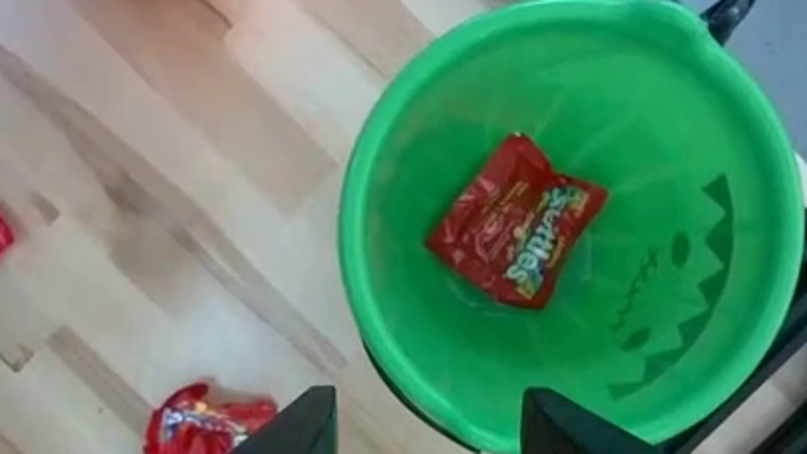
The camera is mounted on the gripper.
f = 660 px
[INFO] the green pail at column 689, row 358 horizontal side vs hand: right
[INFO] forward gap from the jaw tips along the gripper's pointing direction to the green pail (cm): 14
